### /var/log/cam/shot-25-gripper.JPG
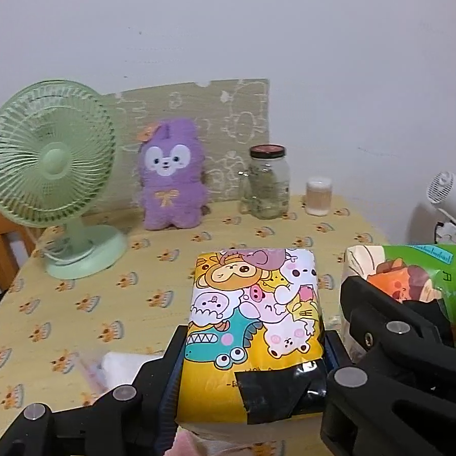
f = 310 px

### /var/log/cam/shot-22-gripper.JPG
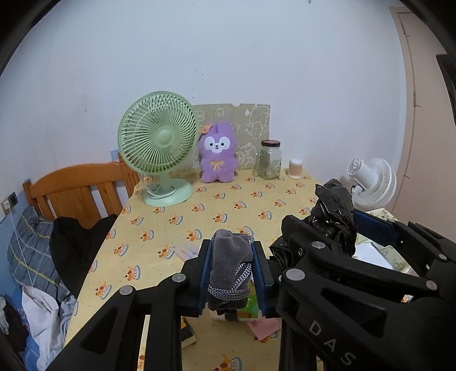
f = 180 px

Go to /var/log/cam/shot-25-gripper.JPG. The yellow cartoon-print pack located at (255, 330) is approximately 47 mm in width.
